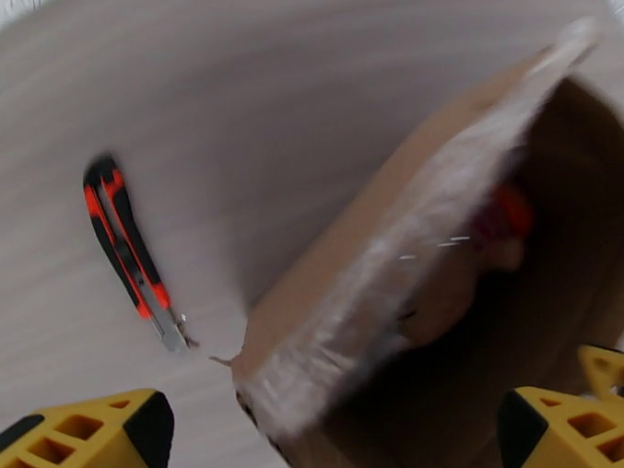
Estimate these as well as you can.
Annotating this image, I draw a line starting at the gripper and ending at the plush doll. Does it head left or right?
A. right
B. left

A

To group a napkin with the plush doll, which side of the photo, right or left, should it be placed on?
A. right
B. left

A

